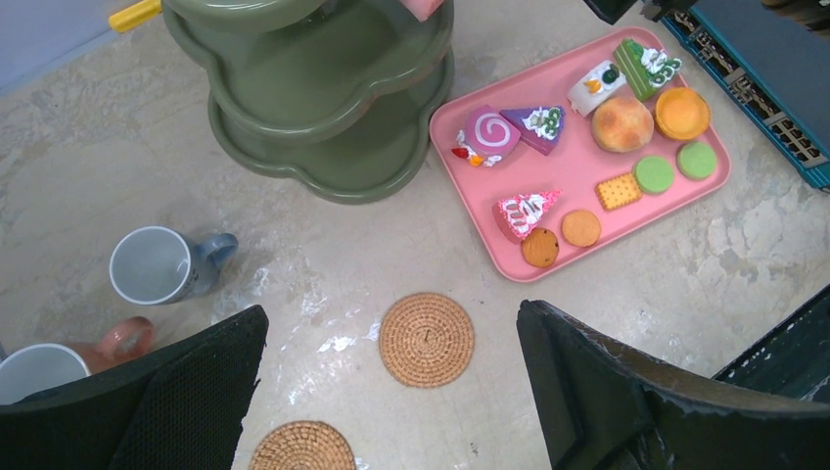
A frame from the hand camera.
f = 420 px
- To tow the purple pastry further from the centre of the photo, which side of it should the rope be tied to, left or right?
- right
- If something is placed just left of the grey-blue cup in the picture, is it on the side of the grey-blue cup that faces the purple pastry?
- no
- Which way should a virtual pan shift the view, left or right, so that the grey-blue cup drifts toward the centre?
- left
